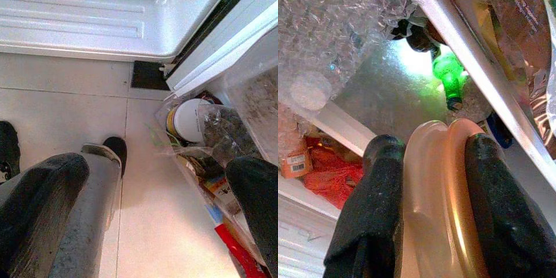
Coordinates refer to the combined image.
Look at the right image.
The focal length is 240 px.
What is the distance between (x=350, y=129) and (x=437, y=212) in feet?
0.733

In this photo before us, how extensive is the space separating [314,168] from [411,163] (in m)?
0.410

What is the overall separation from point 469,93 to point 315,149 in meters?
0.328

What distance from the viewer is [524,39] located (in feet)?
0.510

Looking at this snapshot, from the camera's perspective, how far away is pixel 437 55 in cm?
51.2

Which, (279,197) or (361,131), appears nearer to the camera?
(361,131)

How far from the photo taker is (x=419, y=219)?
71mm

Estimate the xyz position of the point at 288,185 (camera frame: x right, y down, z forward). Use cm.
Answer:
(-22.8, 8.3, 41.3)

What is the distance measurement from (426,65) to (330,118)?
0.349m

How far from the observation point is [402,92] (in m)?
0.524

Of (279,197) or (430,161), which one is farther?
(279,197)

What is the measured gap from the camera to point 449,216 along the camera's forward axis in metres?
0.068

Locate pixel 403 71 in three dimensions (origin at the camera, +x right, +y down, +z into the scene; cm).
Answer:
(-3.0, -14.9, 51.8)

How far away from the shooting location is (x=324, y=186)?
16.78 inches

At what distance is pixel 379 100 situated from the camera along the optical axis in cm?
48.7

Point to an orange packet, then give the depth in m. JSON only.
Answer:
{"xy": [296, 163], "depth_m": 0.405}

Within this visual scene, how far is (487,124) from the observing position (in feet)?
1.787

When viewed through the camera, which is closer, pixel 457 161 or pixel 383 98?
pixel 457 161
